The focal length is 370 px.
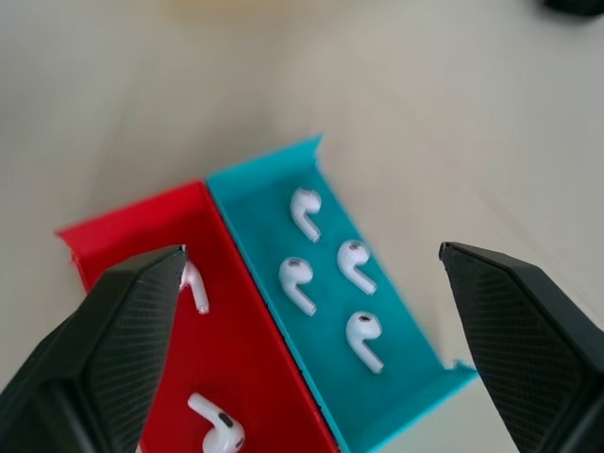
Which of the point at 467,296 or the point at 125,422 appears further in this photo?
the point at 467,296

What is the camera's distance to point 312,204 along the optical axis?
230mm

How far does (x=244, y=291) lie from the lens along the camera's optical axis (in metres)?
0.212

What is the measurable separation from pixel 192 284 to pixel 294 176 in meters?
0.094

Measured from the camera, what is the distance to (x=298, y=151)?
230 millimetres

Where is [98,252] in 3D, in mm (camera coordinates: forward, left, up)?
(207, 110, -14)

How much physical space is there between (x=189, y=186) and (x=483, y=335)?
16.3 centimetres

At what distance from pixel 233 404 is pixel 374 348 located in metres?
0.080

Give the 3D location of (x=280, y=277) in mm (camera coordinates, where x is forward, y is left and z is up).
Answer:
(209, 9, -29)

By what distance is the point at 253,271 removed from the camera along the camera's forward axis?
0.195 metres

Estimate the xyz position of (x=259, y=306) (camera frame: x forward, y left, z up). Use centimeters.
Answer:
(19.5, 1.9, -4.1)

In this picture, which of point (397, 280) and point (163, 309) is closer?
point (163, 309)

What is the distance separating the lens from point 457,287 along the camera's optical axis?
96mm

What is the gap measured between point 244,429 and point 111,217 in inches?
4.98

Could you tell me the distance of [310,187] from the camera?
0.243 m

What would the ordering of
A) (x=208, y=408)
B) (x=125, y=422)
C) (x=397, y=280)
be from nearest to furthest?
1. (x=125, y=422)
2. (x=208, y=408)
3. (x=397, y=280)

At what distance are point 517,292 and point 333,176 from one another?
7.62 inches

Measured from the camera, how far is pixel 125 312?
67 millimetres

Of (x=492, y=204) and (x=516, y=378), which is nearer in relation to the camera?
(x=516, y=378)

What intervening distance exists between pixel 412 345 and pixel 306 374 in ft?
0.234

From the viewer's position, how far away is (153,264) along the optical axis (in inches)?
3.19

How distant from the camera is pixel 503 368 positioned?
0.244ft

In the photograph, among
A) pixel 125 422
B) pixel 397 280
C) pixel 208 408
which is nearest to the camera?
pixel 125 422
